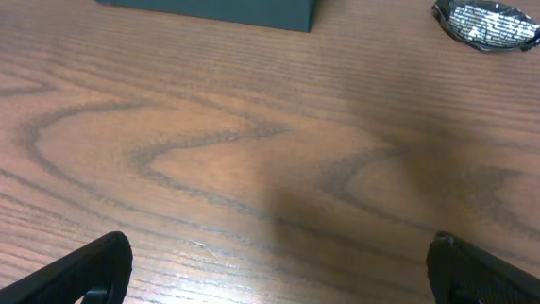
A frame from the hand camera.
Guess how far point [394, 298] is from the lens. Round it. ~18 centimetres
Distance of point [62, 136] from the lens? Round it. ~24 centimetres
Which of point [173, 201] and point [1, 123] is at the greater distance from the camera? Point [1, 123]
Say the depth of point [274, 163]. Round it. ~21 centimetres
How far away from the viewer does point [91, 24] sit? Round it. ~27 centimetres
